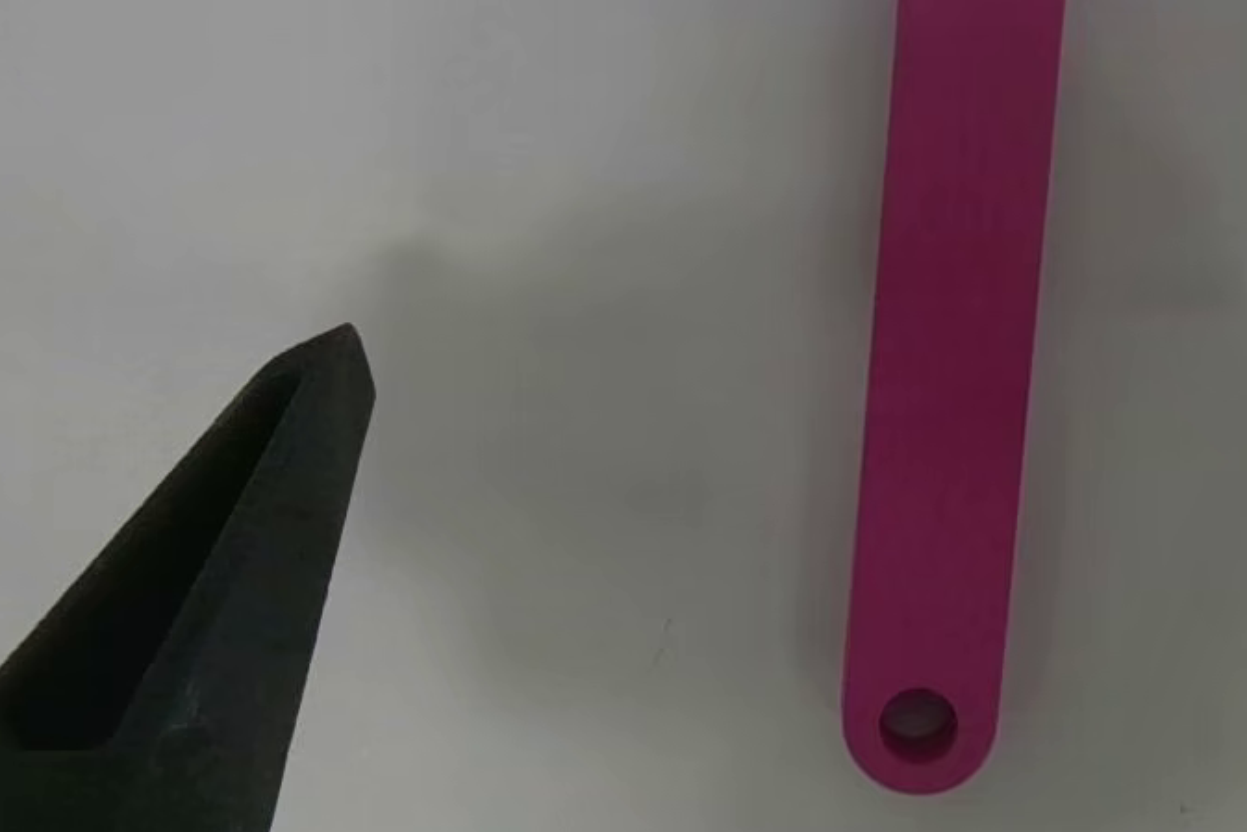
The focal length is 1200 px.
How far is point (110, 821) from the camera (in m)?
0.069
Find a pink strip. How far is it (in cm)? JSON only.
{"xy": [960, 260], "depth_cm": 13.2}
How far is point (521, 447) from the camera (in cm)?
15.2
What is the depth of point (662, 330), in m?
0.149
